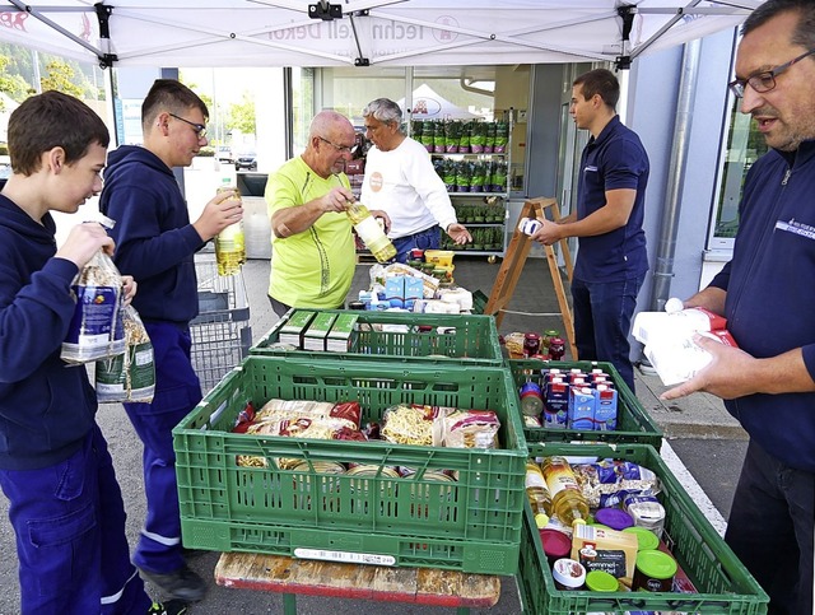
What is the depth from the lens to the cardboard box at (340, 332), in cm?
247.9
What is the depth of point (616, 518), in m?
1.826
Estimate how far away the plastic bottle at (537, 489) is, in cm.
194.6
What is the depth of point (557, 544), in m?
1.688
